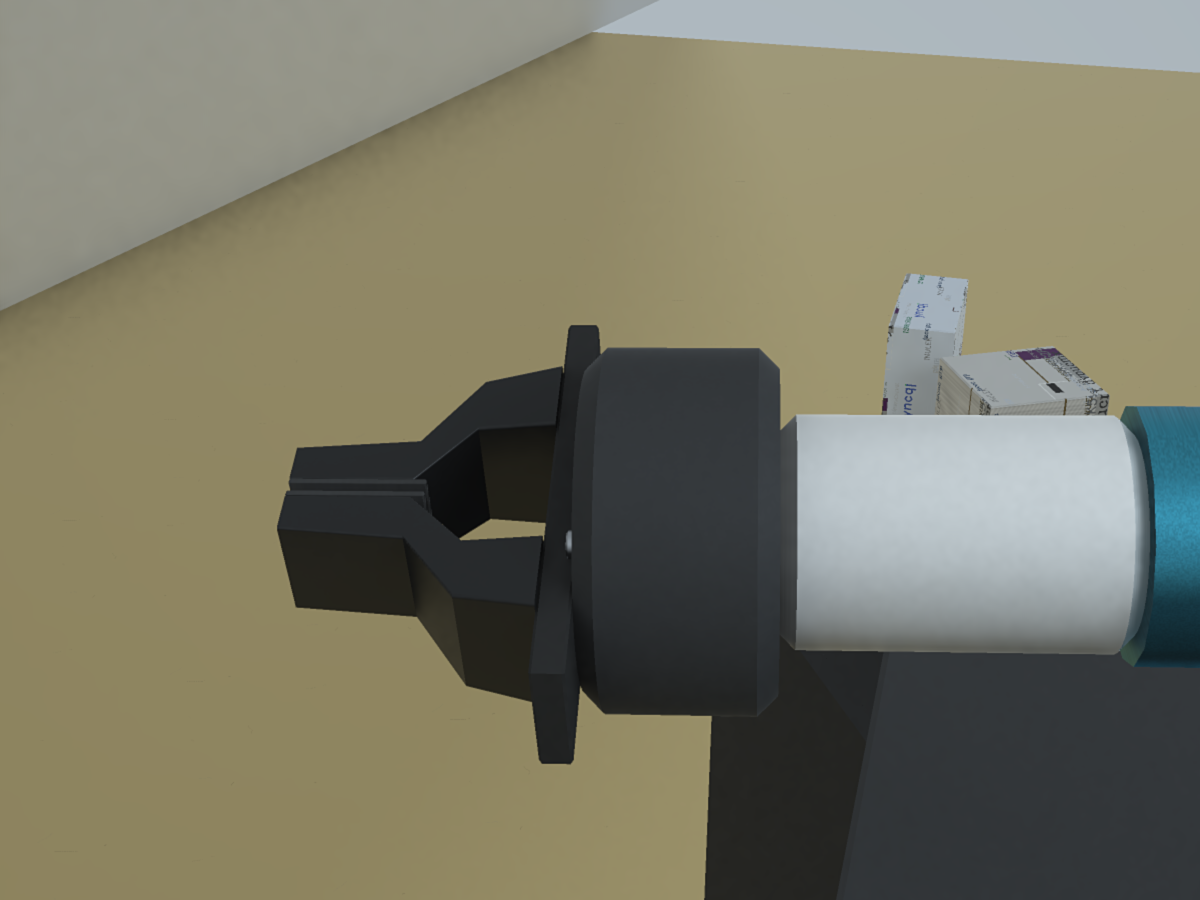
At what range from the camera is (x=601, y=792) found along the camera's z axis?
2.004 metres

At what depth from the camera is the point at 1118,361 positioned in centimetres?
299.5

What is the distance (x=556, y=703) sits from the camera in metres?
0.318

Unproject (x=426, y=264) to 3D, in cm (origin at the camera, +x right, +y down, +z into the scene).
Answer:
(-30.1, -32.2, 334.4)

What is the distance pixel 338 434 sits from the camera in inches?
108.19

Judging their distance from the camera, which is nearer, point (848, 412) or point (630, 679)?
point (630, 679)

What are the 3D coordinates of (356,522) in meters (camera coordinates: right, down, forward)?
(-0.043, 0.013, 0.342)

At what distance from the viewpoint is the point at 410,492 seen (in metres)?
0.347

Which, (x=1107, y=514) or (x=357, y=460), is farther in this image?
(x=357, y=460)

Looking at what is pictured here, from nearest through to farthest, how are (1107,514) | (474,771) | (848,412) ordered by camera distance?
(1107,514) → (474,771) → (848,412)

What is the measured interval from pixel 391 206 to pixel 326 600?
3308 millimetres

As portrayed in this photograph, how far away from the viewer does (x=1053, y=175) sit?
3.796 metres

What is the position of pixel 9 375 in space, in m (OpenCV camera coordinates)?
(-0.894, -0.113, 2.920)

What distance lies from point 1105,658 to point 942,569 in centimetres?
29.1

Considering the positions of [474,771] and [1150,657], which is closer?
[1150,657]

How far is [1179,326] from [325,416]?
1.382 m

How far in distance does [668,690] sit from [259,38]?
3421 mm

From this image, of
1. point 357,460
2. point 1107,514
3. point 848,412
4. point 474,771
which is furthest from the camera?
point 848,412

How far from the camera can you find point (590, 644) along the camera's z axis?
325 mm

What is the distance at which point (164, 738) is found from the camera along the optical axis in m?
2.084

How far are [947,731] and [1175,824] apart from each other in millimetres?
70

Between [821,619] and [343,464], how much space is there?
0.300ft

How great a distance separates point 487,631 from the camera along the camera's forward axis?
1.082 ft
